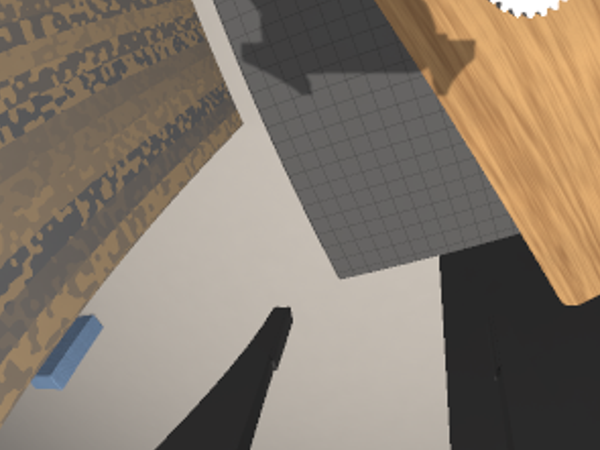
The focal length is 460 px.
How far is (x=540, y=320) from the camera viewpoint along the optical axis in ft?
2.01

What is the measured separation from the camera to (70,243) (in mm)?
509

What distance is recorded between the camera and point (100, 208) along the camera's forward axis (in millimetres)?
568

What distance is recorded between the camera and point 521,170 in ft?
0.81

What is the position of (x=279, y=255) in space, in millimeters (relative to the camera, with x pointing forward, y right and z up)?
(1161, -52, -77)

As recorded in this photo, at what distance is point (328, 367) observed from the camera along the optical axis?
1.36m

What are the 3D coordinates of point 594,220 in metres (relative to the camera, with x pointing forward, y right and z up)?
(0.252, 0.189, -0.002)

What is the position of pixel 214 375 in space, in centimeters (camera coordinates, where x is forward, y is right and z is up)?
(152.1, -31.0, -51.5)

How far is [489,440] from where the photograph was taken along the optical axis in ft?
1.64

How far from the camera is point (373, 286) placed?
1.15 meters

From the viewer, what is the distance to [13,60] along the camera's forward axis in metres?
0.46

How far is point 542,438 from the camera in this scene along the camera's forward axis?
0.312 feet
